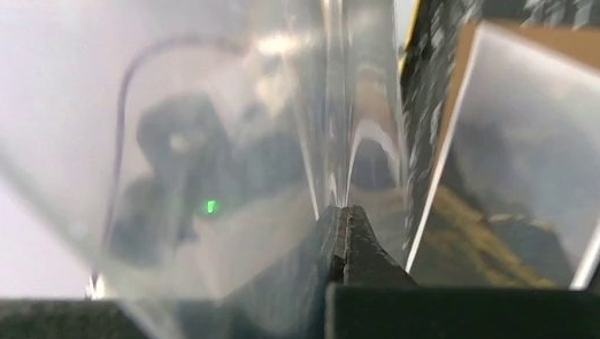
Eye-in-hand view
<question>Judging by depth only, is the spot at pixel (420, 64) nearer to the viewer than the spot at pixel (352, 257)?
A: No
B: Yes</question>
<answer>A</answer>
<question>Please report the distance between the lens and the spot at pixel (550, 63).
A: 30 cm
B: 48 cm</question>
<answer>B</answer>
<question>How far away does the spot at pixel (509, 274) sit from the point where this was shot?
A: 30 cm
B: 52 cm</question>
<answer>B</answer>
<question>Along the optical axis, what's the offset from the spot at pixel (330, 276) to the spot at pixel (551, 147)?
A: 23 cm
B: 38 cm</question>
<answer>B</answer>
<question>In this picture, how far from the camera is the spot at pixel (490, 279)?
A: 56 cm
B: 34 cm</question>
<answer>A</answer>
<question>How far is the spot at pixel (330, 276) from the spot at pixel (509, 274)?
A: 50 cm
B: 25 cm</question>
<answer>A</answer>
